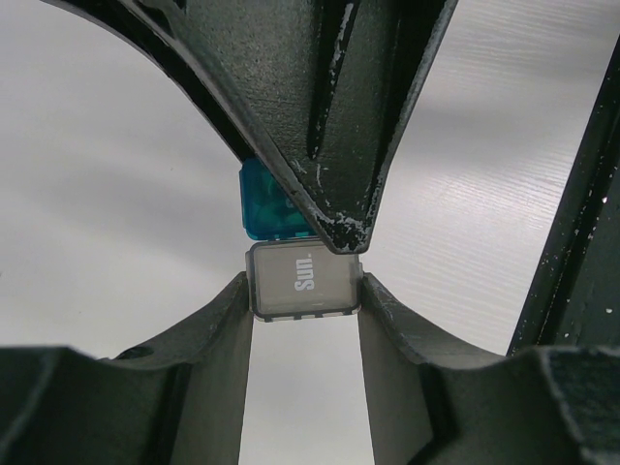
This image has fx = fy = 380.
i need the depth for the spot at pixel column 480, row 82
Tell me briefly.
Answer:
That's 0.332 meters.
More than 0.8 meters between the camera and the spot at pixel column 449, row 223?
Answer:
No
What is the distance between the camera and the spot at pixel column 264, row 174? Tell me briefly.
Answer:
It's roughly 0.130 meters from the lens.
